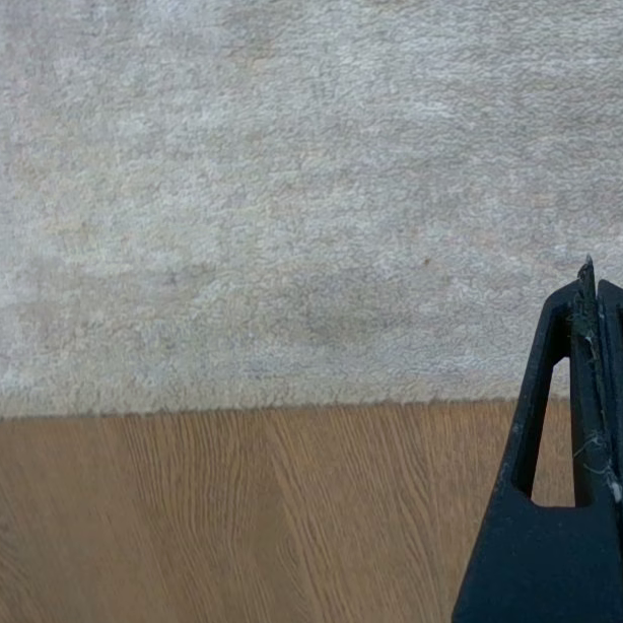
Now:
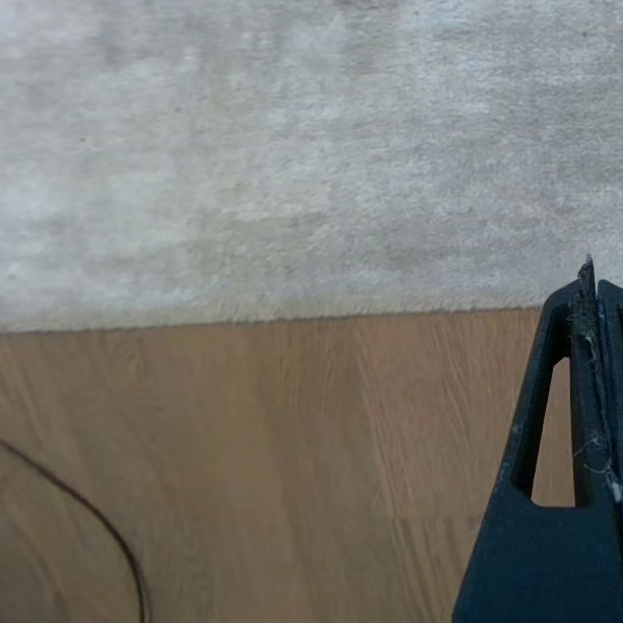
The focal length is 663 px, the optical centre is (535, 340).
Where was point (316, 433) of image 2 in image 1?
[222, 560]
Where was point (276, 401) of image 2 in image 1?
[165, 518]
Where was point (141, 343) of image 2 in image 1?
out of view
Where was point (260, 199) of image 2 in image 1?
[117, 245]
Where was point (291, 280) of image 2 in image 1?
[172, 359]
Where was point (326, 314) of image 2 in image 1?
[224, 405]
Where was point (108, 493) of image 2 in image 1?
out of view
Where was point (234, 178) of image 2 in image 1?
[78, 214]
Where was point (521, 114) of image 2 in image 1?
[500, 119]
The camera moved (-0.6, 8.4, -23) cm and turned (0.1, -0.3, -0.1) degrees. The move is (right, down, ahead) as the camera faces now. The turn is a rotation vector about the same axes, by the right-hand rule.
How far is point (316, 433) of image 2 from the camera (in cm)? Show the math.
In image 1: (222, 560)
Lens distortion: small
Without the rotation = (222, 560) rotated by (-0.1, 0.3, 0.1) degrees = (226, 560)
Parallax in y = 560 − 433 = 127 px
Pixels from centre = 560 − 340 = 220 px
Depth = (focal length × move down − pixels from centre × move ahead) / parallax = (663 × 8.4 − 220 × (-23)) / 127 = (5569.2 − (-5060)) / 127 = 10629.2 / 127 = 83.7 cm
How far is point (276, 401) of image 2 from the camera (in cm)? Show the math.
In image 1: (165, 518)
Lens distortion: small
Without the rotation = (165, 518) rotated by (-0.1, 0.3, 0.1) degrees = (169, 518)
Parallax in y = 518 − 401 = 117 px
Pixels from centre = 518 − 340 = 178 px
Depth = (focal length × move down − pixels from centre × move ahead) / parallax = (663 × 8.4 − 178 × (-23)) / 117 = (5569.2 − (-4094)) / 117 = 9663.2 / 117 = 82.6 cm
